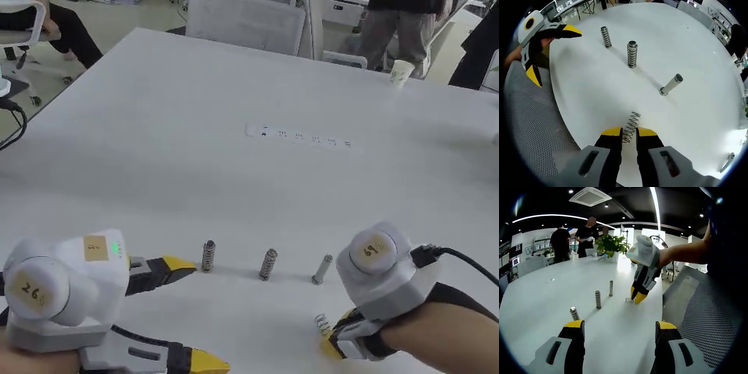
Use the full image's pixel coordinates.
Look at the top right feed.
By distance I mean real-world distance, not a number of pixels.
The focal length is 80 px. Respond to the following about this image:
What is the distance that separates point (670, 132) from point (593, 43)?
277 millimetres

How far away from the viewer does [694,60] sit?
0.162 meters

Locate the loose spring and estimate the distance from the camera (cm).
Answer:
(631,123), 12.5 cm

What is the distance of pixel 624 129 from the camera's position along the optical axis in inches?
4.84

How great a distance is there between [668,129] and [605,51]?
0.209 metres

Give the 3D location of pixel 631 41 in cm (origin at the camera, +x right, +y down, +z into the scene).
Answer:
(0.7, -7.6, 10.8)

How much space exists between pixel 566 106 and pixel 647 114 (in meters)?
0.162

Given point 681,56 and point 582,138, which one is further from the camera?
point 681,56

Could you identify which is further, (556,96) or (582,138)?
(556,96)

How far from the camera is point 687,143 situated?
0.104 metres

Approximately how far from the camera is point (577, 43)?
0.203 m

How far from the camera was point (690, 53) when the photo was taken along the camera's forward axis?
16.9cm

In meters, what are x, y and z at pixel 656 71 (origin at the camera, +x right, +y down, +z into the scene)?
(0.059, -0.040, 0.152)

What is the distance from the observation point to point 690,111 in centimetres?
12.3

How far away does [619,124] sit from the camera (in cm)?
12.6

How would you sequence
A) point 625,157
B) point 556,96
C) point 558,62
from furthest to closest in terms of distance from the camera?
point 558,62, point 556,96, point 625,157

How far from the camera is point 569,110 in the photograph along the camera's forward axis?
136mm

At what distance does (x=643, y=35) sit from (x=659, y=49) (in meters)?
0.069
